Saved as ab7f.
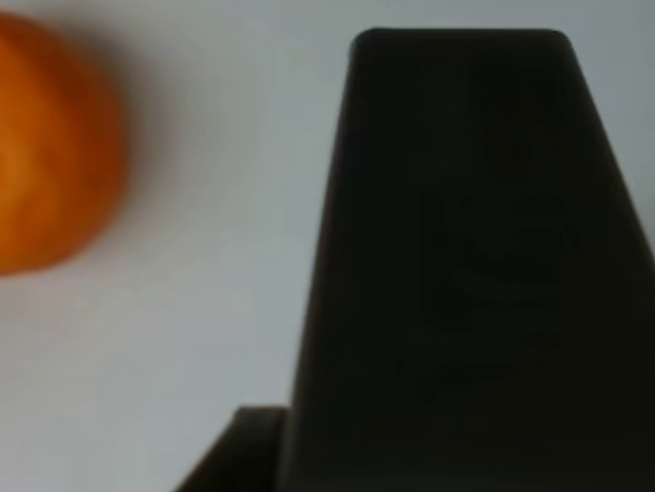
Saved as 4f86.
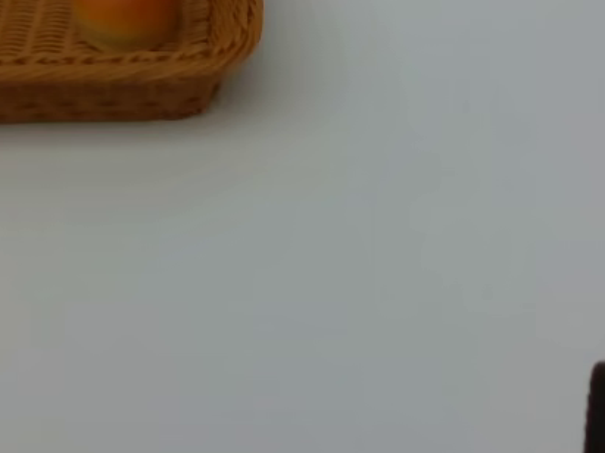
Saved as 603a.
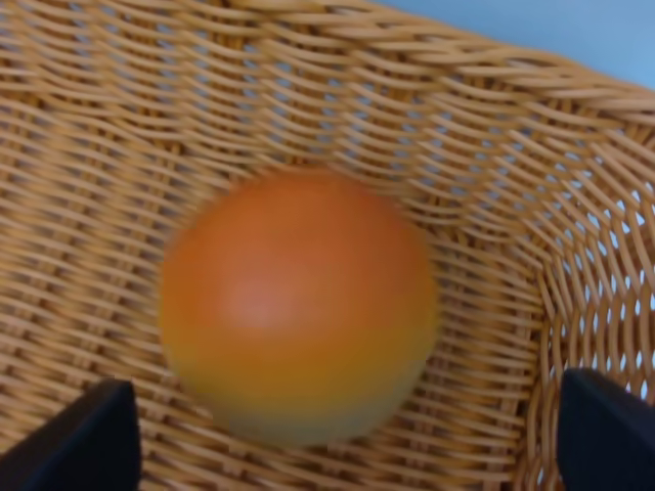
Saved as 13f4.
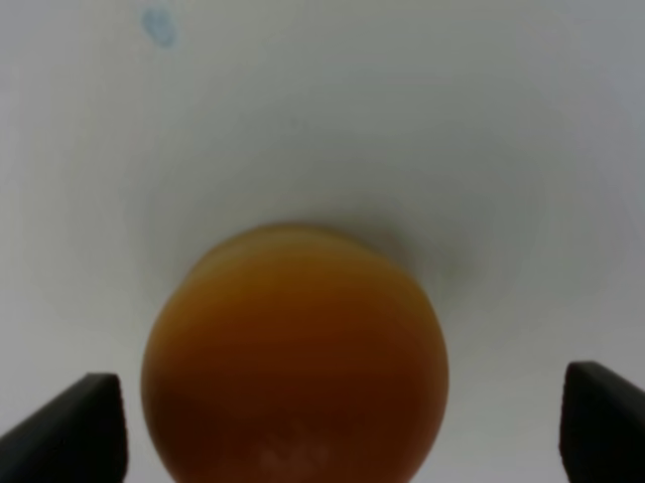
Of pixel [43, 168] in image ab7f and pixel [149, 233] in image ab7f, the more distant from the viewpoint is pixel [149, 233] in image ab7f.
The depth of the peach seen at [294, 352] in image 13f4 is 5 inches.
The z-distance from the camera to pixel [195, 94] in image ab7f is 14 inches.
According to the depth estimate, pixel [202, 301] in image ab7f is 14 inches from the camera.
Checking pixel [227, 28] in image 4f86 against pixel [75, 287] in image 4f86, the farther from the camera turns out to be pixel [227, 28] in image 4f86.
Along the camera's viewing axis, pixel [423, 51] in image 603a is 7 inches out.
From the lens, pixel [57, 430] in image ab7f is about 14 inches away.
